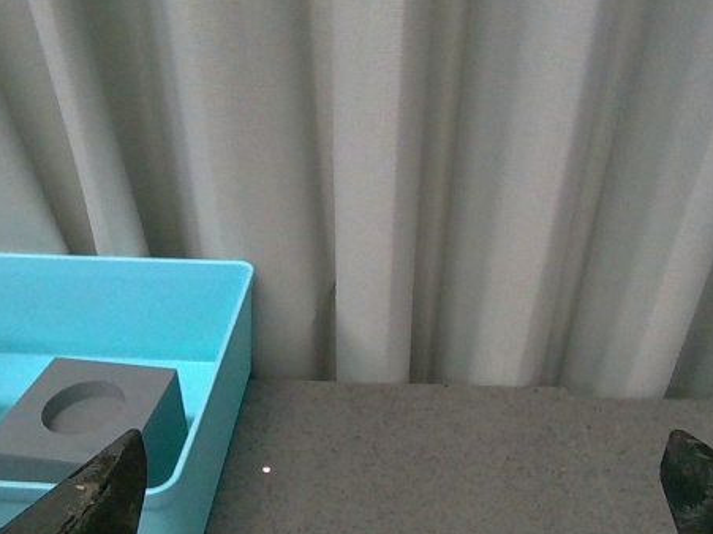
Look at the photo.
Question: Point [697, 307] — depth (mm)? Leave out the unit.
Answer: 508

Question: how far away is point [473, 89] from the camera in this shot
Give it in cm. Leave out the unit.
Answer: 47.5

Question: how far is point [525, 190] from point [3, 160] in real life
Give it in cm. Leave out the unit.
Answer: 38.9

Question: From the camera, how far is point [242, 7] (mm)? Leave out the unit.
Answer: 418

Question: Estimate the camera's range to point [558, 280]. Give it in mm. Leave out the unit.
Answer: 515

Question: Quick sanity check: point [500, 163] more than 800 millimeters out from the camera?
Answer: No.

